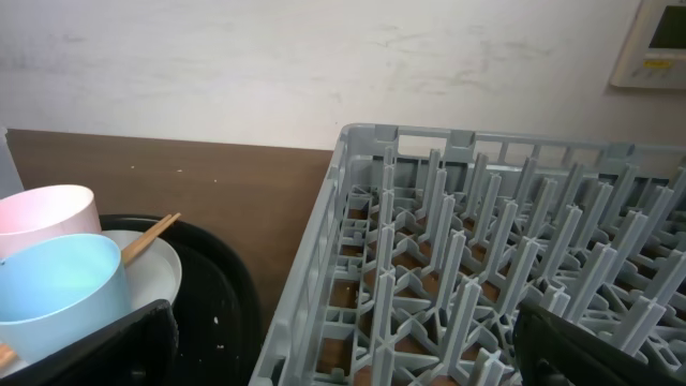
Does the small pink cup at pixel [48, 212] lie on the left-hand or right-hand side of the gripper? left
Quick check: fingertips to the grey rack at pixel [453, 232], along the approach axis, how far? 155 millimeters
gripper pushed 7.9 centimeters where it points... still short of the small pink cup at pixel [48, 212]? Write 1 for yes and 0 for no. 1
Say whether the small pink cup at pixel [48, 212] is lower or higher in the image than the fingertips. higher
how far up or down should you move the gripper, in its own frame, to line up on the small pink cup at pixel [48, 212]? 69 millimeters down
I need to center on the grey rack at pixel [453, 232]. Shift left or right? right
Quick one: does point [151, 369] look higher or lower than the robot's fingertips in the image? lower
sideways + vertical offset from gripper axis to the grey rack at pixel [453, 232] 85 millimeters right, 65 millimeters down
